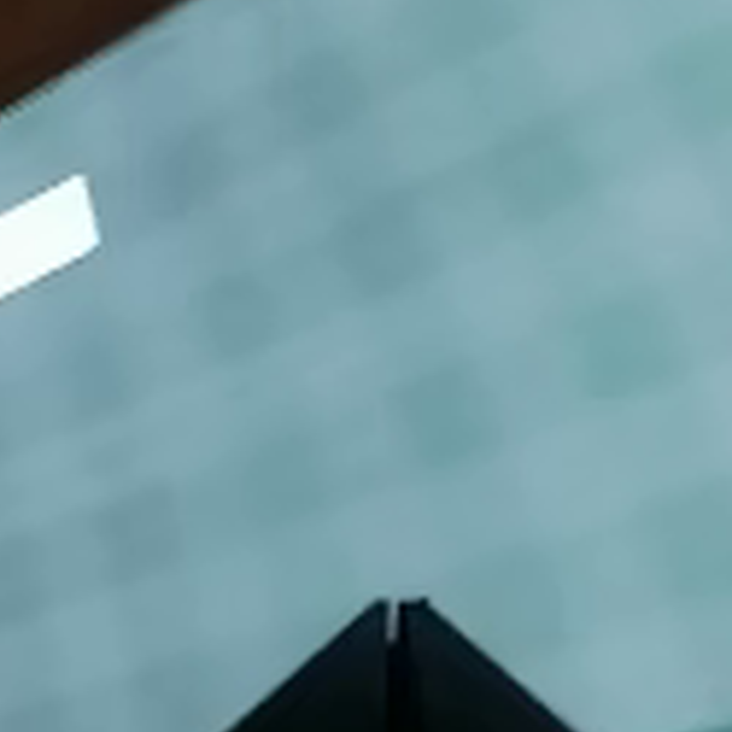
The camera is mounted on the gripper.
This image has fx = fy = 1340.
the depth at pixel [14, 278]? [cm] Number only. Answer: 65.8
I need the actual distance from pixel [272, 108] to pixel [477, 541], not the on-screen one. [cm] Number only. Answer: 22.1
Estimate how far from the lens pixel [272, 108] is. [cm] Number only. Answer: 60.7
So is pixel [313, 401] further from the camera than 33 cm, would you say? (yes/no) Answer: yes
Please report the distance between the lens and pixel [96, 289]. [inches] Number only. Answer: 24.9
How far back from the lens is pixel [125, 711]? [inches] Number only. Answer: 22.7
